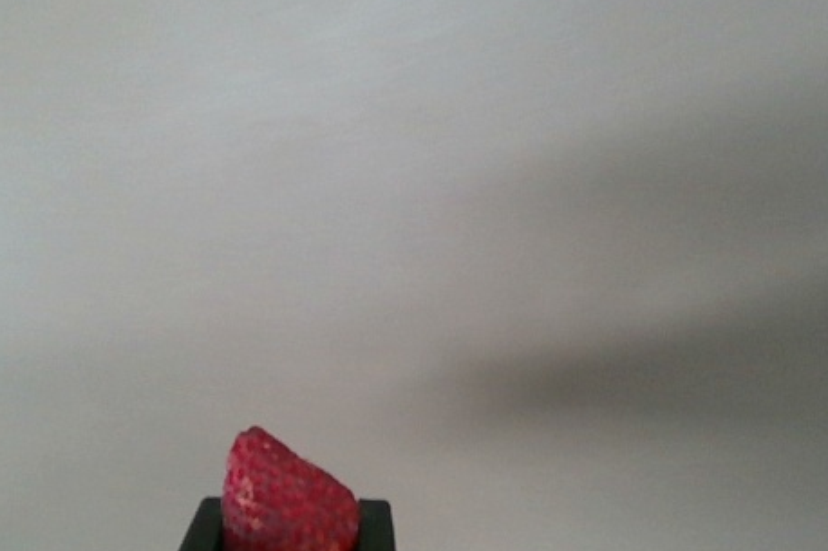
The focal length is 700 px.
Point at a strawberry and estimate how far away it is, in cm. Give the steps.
Position in the image: (290, 513)
Endpoints: (223, 529), (357, 529)
Size in the image = 357 - 223 = 134 px
Physical size ~ 2.7 cm
Depth = focal length * physical size / size in the image = 700 * 2.7 / 134 = 14.1 cm
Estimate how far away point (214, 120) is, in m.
0.258
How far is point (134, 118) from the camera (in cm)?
26.6
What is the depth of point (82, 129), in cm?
27.3
